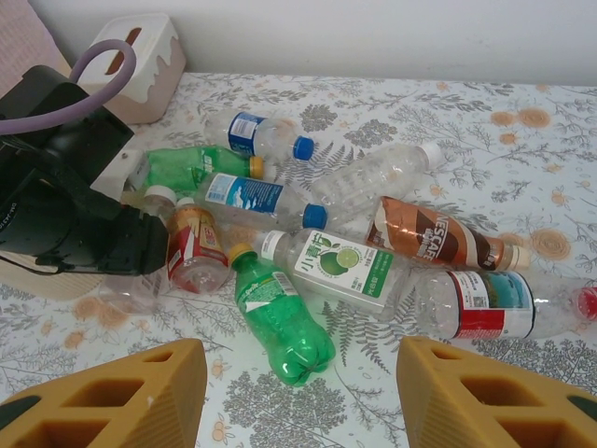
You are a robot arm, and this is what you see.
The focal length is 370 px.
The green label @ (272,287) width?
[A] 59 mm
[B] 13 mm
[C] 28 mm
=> C
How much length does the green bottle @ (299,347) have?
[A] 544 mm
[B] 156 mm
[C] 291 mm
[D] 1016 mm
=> B
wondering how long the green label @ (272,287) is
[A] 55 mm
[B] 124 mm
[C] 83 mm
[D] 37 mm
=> A
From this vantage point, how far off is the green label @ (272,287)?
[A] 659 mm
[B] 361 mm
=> B
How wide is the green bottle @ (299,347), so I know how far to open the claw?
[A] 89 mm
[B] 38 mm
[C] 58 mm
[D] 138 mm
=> C
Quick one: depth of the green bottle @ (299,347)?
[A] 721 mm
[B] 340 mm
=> B
